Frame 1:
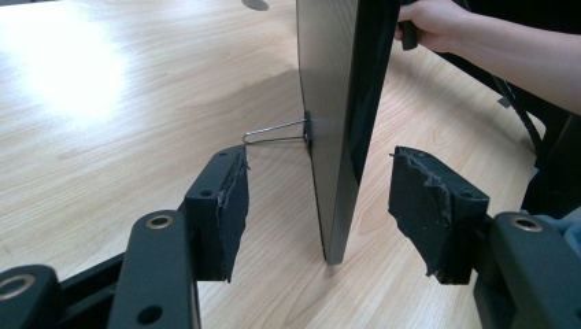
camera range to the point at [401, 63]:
532 millimetres
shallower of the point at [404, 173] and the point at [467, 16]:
The point at [404, 173]
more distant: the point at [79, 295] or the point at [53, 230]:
The point at [53, 230]
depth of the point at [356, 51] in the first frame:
102 millimetres
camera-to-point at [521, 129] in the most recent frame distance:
499 millimetres
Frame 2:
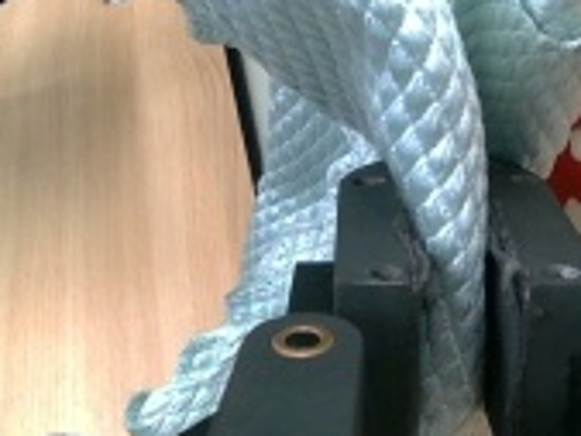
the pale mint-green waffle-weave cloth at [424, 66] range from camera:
78 millimetres
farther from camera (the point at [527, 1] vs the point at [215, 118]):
The point at [215, 118]
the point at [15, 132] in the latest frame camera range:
325 millimetres
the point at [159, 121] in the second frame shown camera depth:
298 millimetres
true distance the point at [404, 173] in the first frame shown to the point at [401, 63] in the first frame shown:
498 millimetres
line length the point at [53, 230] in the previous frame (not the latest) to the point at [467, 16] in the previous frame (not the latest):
535 millimetres
